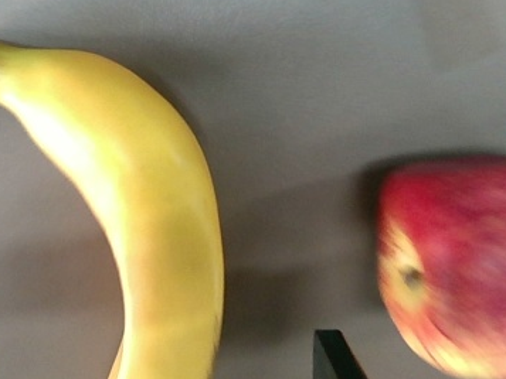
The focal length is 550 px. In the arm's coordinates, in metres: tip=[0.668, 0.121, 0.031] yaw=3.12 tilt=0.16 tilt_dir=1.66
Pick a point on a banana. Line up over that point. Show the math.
Banana: pixel (133, 159)
Spot straight below the gripper: (155, 340)
Gap right in the image ≈ -0.005 m
Gap up in the image ≈ 0.056 m
Image right, in the arm's axes = (cos(yaw), sin(yaw)) = (cos(3.12), sin(3.12)) = (-1.000, 0.022)
Image up, in the arm's axes = (-sin(yaw), cos(yaw)) = (-0.022, -1.000)
Move = gap right × image right + gap up × image up = -0.005 × (-1.000, 0.022) + 0.056 × (-0.022, -1.000) = (0.004, -0.056) m
Target = tip + move = (0.668, 0.121) + (0.004, -0.056) = (0.672, 0.065) m
Distance to move = √(0.004² + (-0.056)²) = 0.056 m
Lined up to begin with (within 0.02 m)? 0.056 ≥ 0.02, so no
